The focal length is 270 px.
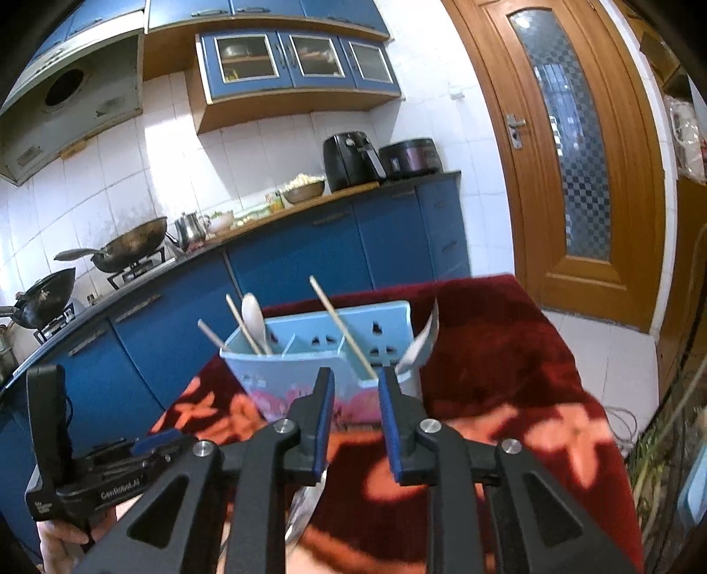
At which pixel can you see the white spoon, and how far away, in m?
(256,320), 0.285 m

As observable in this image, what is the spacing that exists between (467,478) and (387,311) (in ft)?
0.641

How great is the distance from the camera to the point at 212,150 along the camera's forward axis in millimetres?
962

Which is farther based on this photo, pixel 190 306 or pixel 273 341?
pixel 190 306

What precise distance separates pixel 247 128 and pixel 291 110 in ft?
0.802

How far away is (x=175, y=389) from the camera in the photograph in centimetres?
62.1

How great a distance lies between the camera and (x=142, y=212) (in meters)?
0.828

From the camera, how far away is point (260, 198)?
1.168 m

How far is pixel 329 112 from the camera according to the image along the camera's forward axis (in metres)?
1.279

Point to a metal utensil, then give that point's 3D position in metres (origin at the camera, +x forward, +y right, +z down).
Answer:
(419, 345), at (0.218, 0.054, 0.032)

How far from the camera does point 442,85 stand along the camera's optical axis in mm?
1023

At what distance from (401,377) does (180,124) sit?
1353mm

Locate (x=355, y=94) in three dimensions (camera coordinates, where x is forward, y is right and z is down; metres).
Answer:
(1.066, 0.004, -1.079)

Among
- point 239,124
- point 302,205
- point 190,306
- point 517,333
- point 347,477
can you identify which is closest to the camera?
point 347,477

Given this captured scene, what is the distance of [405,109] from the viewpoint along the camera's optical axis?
1.263 meters

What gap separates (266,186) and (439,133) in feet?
3.175

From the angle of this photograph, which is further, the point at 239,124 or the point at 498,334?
the point at 239,124

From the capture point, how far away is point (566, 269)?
3.419ft

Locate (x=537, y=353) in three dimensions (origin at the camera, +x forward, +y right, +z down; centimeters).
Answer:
(25.3, 20.8, 5.3)
